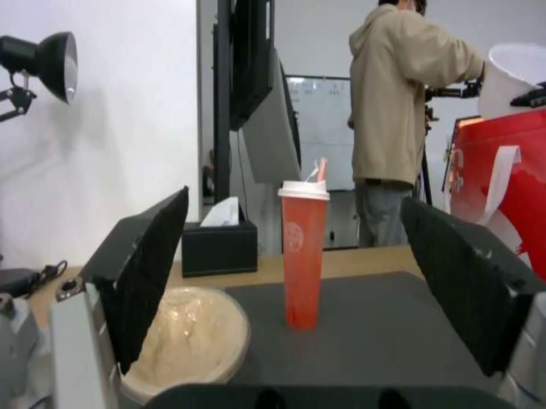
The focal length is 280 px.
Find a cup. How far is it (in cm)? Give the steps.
Position in the image: (303, 255)
Edge pixels: (283, 246), (323, 243)
Apparent span = √((323 - 283)² + (246 - 243)²) = 40 px
Real span ≈ 6.8 cm
Depth = focal length · real span / apparent span = 280 · 6.8 / 40 = 47.6 cm
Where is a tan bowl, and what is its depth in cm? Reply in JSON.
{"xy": [194, 340], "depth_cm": 38.4}
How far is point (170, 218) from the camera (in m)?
0.112
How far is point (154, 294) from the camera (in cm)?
10.1
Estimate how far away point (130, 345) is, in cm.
8.5
